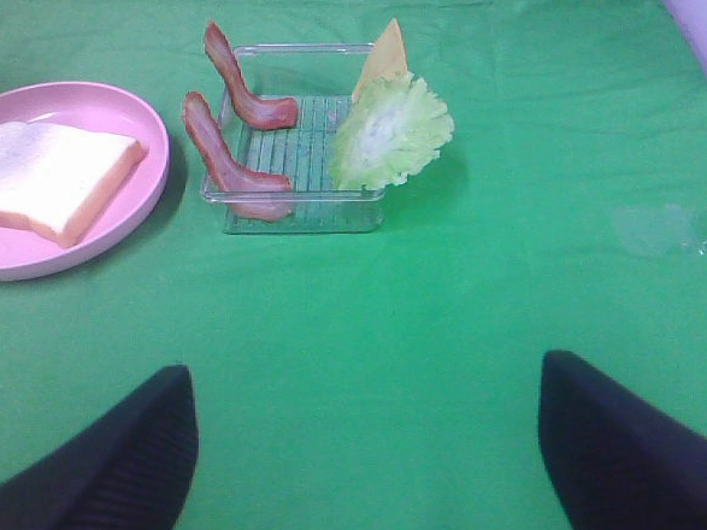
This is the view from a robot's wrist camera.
distance camera to the cheese at (386, 51): 49.3 cm.
range to the plate at (95, 102): 53.3 cm.
dist pixel (428, 398) to the lettuce at (389, 131): 19.6 cm.
deeper object, pixel (96, 37) vs the lettuce at (389, 131): Pixel (96, 37).
greater camera distance (pixel (481, 152), pixel (428, 398)): Pixel (481, 152).
straight-line distance the cheese at (386, 51) to the plate at (95, 102): 26.0 cm.
measured depth of pixel (465, 255): 44.2 cm.
pixel (481, 152)–pixel (96, 37) distance: 42.1 cm.
